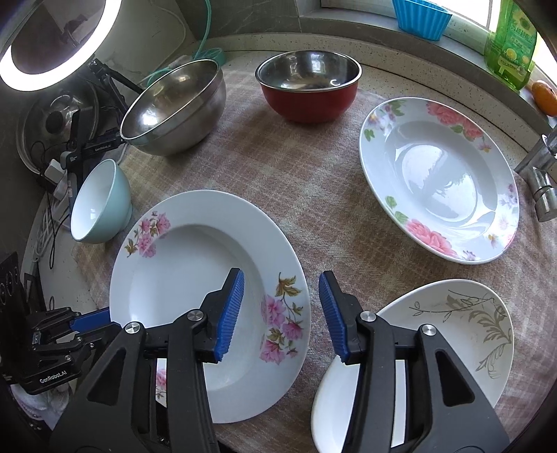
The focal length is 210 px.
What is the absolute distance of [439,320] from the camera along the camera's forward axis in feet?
0.402

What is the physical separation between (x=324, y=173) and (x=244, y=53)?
0.435 m

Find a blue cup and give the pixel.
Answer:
(421, 15)

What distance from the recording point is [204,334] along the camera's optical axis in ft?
0.230

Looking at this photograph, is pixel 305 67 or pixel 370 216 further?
pixel 305 67

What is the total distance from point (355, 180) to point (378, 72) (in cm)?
27.4

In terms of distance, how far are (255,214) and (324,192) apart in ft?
0.213

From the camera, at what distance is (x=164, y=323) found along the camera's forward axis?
0.165m

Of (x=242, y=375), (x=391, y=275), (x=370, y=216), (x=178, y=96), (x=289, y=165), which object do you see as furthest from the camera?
(x=178, y=96)

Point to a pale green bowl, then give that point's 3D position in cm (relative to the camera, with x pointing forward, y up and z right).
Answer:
(101, 202), at (22.3, 2.5, -24.8)

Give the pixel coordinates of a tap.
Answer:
(539, 174)

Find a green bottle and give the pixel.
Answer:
[512, 41]

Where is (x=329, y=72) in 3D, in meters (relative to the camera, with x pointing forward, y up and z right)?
(0.207, 0.176, 0.060)

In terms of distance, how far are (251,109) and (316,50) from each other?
11.5cm

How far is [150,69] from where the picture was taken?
1.283 ft

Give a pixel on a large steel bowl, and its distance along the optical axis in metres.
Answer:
(173,104), 0.237 metres

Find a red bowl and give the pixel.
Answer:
(309, 87)

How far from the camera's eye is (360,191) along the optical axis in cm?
17.7

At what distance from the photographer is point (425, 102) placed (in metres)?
0.167

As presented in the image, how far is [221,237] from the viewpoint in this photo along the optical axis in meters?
0.169

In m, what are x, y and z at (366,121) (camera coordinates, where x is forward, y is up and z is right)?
(0.165, 0.088, 0.077)

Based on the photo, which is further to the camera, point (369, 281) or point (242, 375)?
point (369, 281)

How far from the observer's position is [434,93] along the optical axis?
0.248 metres
